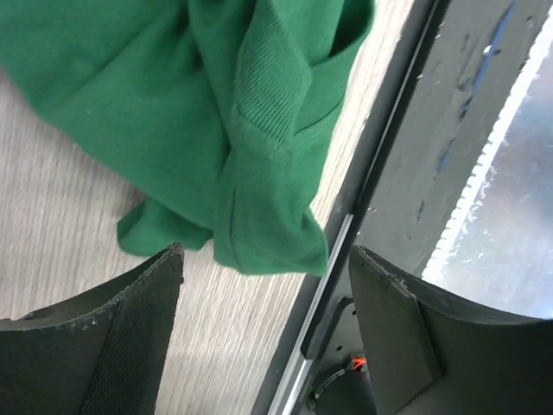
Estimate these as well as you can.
Prompt: distance from point (438, 111) to point (64, 357)? Give it in millimeters. Digits only.
Response: 290

Prompt: So how far away from us is point (152, 202) in this picture? Give it in millimeters. Digits only.
Response: 183

Prompt: Distance of point (438, 111) from the lens? Give it in millimeters. Digits only.
Response: 272

Prompt: Calculate the distance from point (41, 141) to point (101, 239). Give it in millimeters. Digits only.
Response: 62

Prompt: What's the range from the camera to point (218, 298)? Give it in millimeters. Digits only.
Response: 248

Prompt: distance from point (171, 385) to point (218, 298)? Give it in millimeters. Digits only.
Response: 81

Prompt: quick check: point (171, 385) or point (41, 141) closer to cam?
Response: point (41, 141)

Prompt: How far off is point (101, 239) from whoever took this picture? Give it in millimeters. Digits only.
Response: 197

